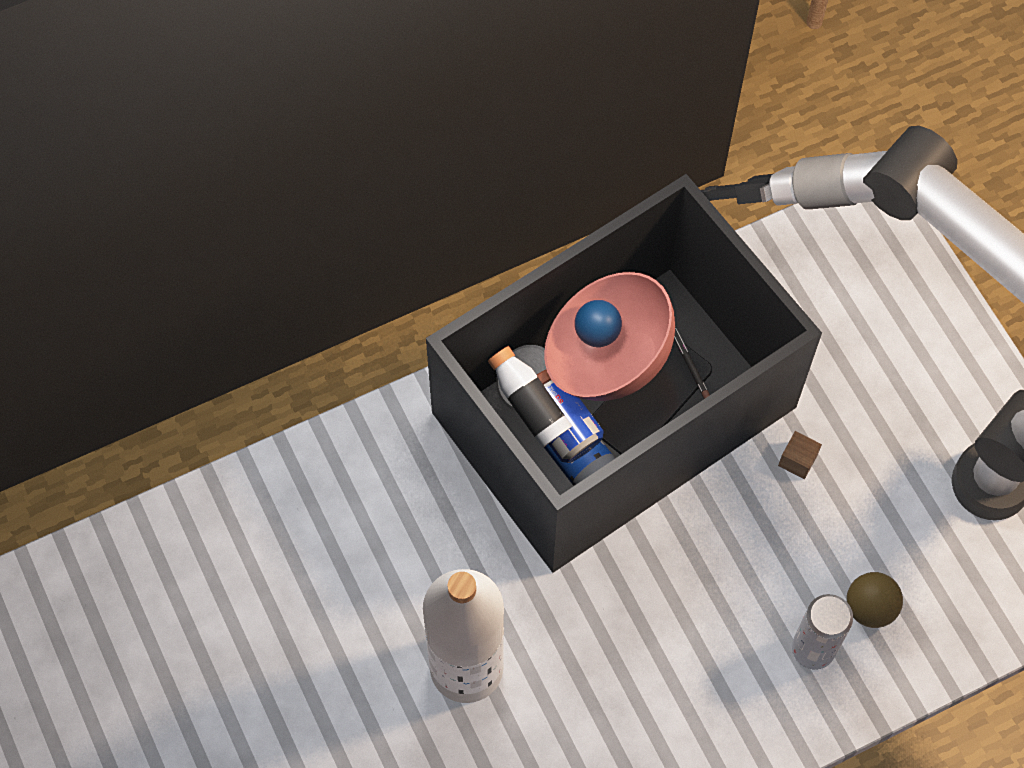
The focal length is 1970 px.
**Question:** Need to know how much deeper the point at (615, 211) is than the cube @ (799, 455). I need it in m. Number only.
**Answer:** 0.83

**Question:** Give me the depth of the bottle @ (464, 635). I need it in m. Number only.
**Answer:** 2.11

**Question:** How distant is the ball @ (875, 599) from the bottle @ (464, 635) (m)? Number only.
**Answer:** 0.52

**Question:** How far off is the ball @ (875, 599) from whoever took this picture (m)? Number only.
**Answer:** 2.32

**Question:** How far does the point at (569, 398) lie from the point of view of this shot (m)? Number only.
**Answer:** 2.32

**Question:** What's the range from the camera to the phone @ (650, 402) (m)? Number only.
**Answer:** 2.41

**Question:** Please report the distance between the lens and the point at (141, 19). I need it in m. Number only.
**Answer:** 2.24

